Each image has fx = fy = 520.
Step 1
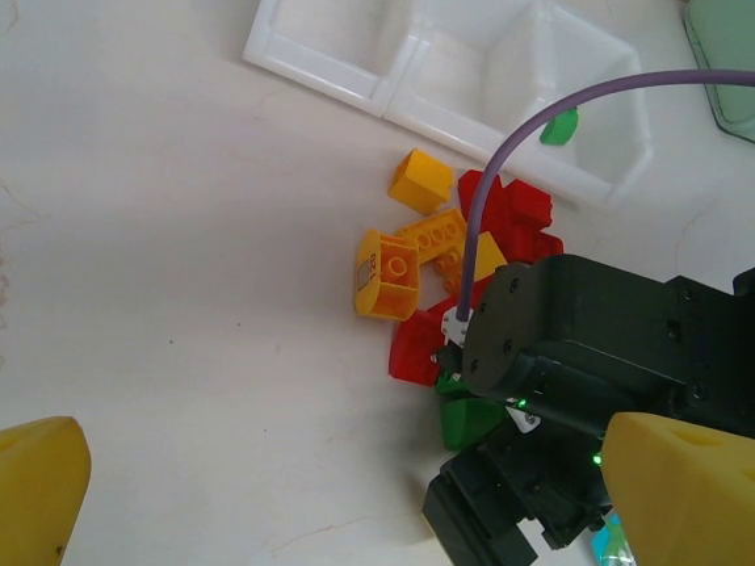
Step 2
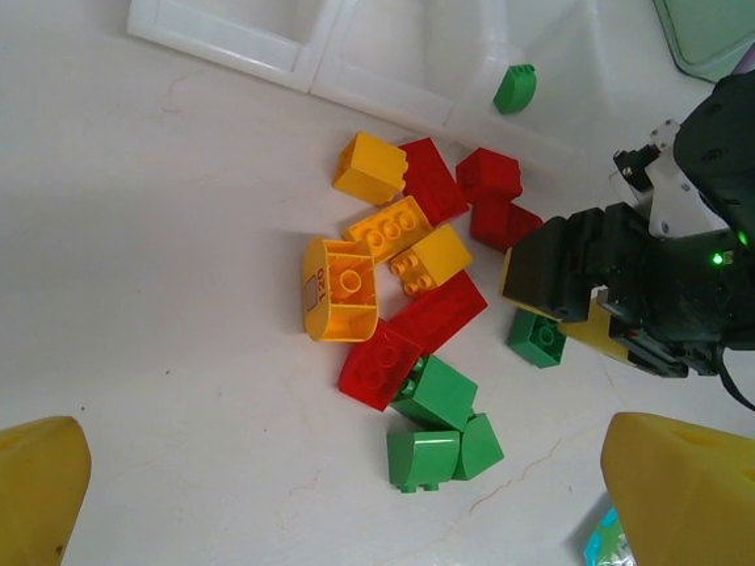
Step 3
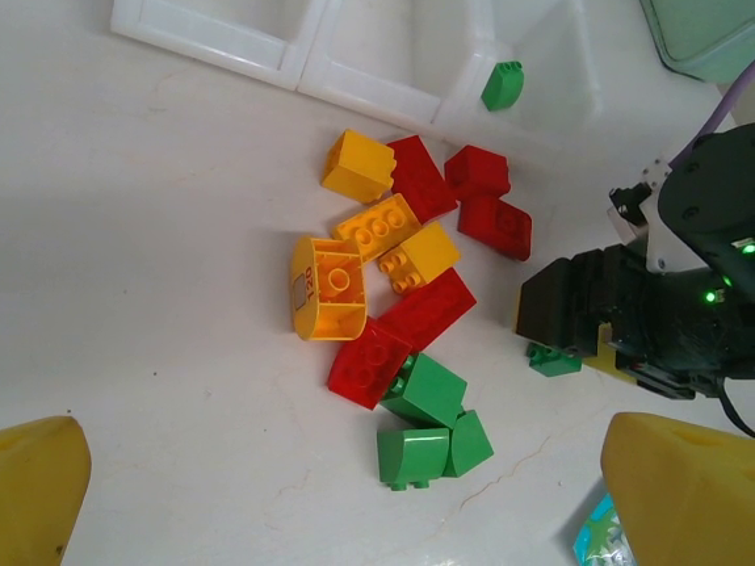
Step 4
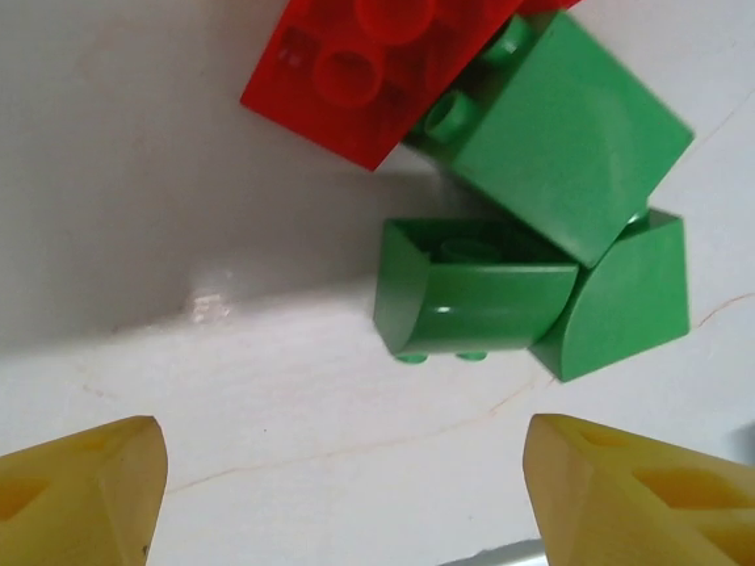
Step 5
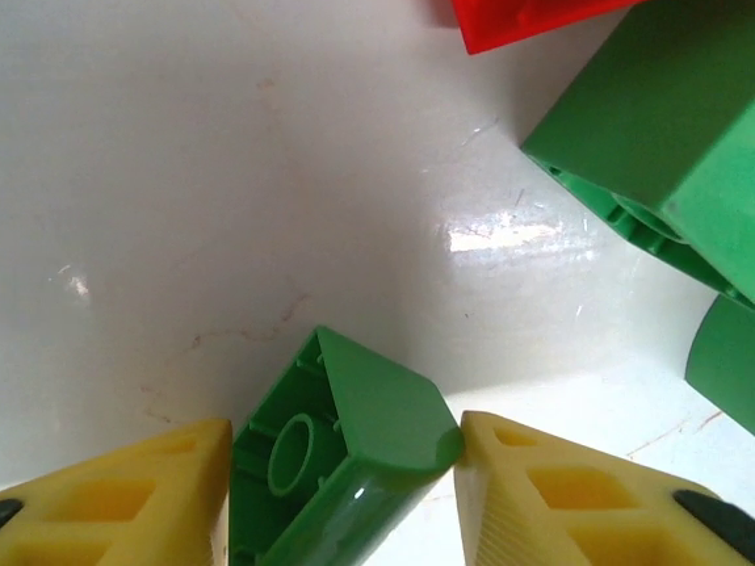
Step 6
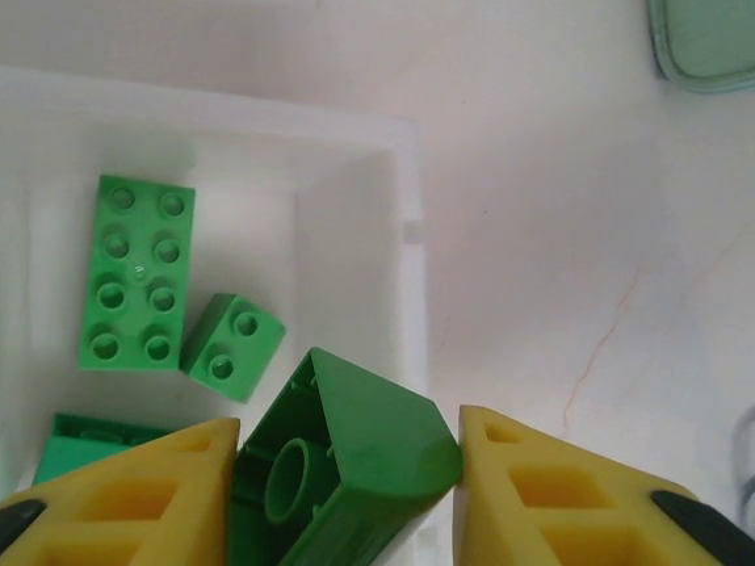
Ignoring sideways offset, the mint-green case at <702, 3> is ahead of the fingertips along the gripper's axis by 0.276 m.
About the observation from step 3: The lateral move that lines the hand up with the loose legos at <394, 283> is 0.037 m right.
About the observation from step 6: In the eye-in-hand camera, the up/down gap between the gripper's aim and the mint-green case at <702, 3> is 0.073 m up.
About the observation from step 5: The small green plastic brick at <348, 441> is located 0.023 m from the end effector's fingertips.
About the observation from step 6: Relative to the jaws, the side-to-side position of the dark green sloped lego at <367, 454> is 0.003 m right.
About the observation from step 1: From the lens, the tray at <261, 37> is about 0.387 m away.
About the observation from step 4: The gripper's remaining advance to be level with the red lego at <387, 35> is 0.029 m.
